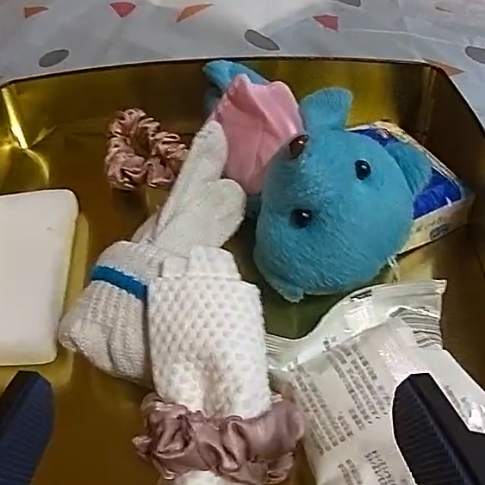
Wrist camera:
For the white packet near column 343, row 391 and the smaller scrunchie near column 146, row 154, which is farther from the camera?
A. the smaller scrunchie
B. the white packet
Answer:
A
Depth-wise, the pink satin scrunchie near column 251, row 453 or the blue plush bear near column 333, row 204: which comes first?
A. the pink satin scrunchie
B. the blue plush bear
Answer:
A
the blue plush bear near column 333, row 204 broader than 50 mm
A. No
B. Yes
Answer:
B
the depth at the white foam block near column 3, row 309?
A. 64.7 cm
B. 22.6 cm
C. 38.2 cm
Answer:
B
